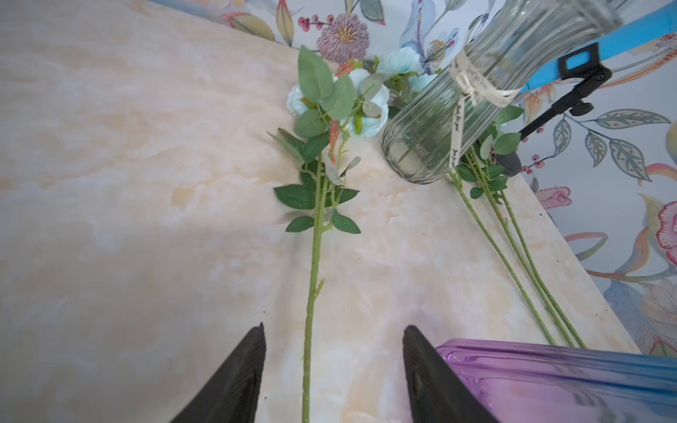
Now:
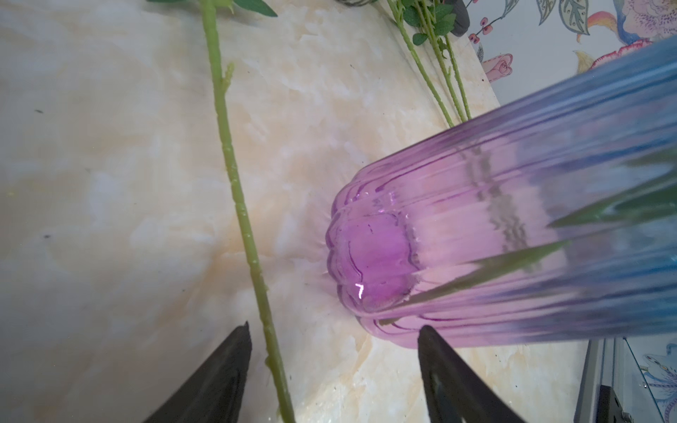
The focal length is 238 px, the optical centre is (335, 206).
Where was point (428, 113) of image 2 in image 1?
[489, 263]
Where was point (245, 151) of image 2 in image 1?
[358, 323]
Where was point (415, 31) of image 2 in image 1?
[471, 185]
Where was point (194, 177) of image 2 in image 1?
[330, 349]
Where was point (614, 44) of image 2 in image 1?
out of view
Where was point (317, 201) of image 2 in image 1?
hidden
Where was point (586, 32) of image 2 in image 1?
[647, 178]
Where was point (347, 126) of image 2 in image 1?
[423, 290]
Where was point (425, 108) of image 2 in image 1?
[487, 258]
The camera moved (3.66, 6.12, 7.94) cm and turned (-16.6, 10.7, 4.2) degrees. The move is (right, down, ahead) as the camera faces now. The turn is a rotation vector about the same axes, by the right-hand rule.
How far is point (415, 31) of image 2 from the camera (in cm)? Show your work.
In image 1: (471, 185)
Lens distortion: small, but non-square pixels can throw off triangulation
Depth ≈ 32.6 cm
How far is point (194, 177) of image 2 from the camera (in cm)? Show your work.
In image 1: (330, 349)
Lens distortion: small, but non-square pixels can throw off triangulation
Depth ≈ 11.9 cm
